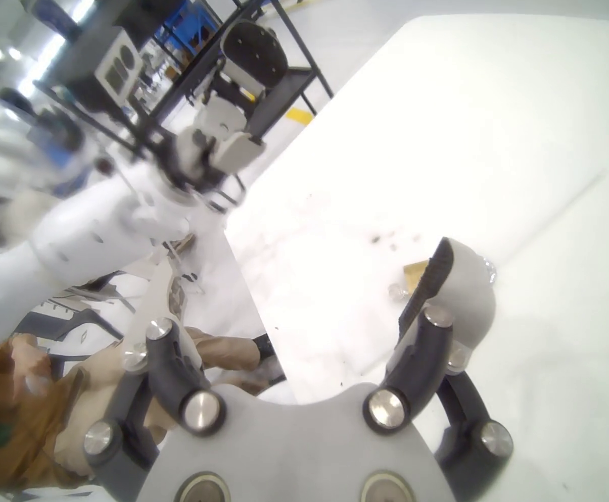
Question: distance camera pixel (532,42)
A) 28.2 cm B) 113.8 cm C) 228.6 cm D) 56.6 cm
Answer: A

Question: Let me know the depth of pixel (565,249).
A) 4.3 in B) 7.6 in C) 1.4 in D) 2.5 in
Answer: B

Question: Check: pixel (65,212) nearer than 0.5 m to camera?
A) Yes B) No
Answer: A

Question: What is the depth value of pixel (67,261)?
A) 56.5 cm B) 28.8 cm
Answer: B

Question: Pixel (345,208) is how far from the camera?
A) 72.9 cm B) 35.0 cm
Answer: B

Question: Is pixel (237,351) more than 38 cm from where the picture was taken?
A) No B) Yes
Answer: B

